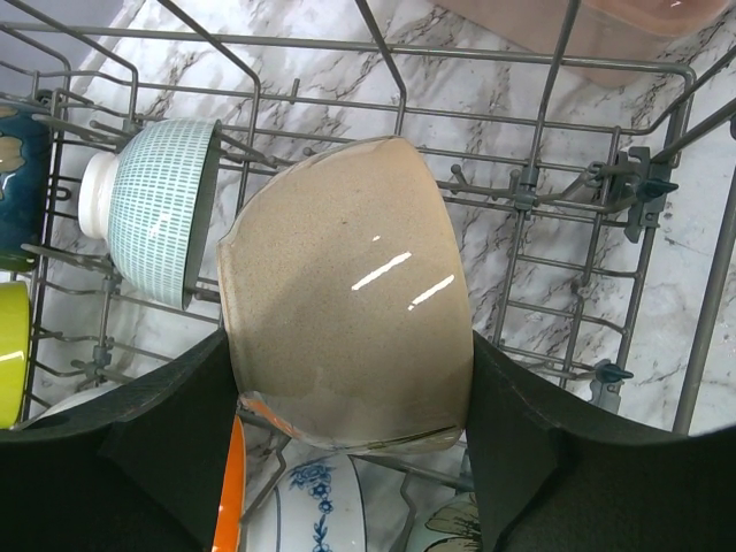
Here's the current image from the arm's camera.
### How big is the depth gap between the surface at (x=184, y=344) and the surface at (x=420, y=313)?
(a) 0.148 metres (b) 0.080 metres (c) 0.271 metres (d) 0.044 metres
(c) 0.271 metres

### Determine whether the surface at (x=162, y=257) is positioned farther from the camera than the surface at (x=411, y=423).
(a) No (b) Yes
(b) Yes

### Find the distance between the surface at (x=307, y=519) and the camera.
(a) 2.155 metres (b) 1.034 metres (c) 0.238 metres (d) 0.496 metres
(c) 0.238 metres

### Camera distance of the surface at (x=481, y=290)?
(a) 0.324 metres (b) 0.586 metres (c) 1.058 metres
(a) 0.324 metres

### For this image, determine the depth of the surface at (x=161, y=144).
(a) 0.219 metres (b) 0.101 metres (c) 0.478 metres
(a) 0.219 metres

